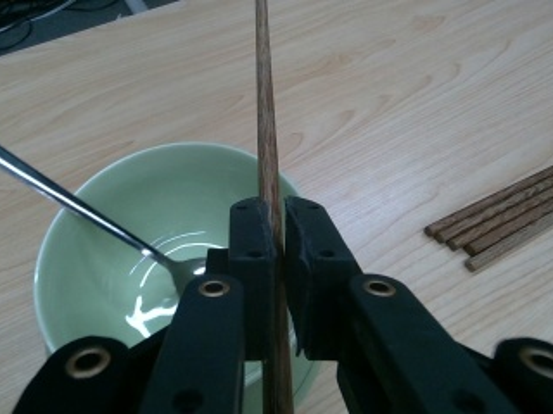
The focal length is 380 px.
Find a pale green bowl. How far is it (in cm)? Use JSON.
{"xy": [166, 192], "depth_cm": 20.5}
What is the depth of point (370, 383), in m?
0.065
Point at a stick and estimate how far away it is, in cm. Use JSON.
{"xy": [275, 366], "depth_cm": 8.3}
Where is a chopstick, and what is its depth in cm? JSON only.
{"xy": [495, 226], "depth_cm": 23.1}
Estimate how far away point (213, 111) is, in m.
0.308
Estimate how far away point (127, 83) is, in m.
0.332
